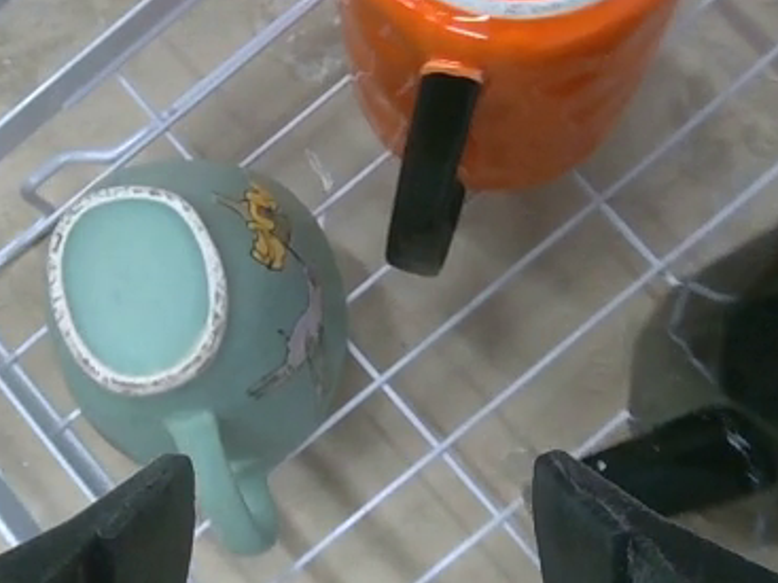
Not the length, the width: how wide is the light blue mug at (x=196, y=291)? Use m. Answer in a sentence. A gripper closing on the light blue mug at (x=196, y=291) needs an opening of about 0.086 m.
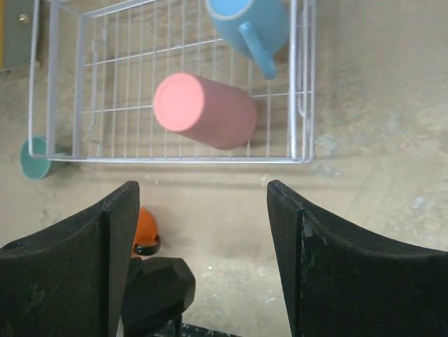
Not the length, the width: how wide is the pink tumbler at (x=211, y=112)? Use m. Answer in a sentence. A gripper closing on the pink tumbler at (x=211, y=112) needs an opening of about 0.067 m.
